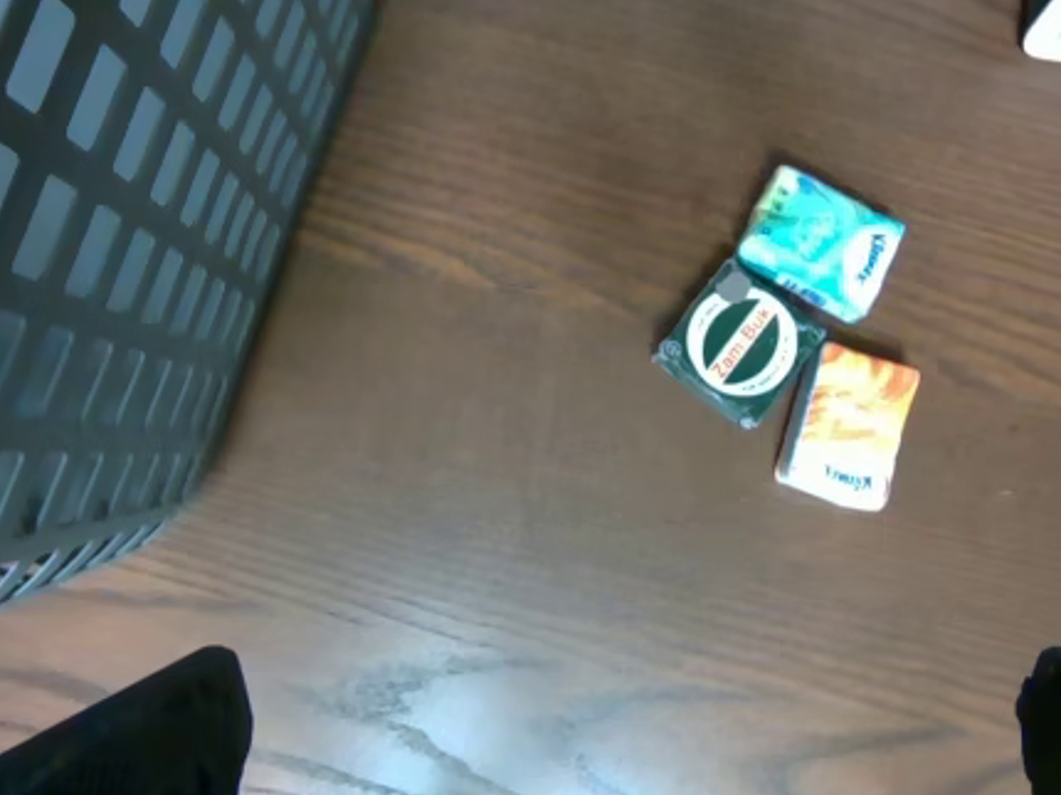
distance camera to the green packet near <738, 346> = 16 inches
